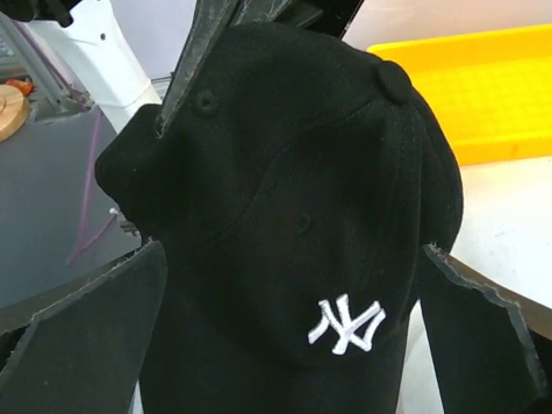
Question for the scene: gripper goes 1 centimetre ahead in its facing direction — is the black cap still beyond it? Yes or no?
Yes.
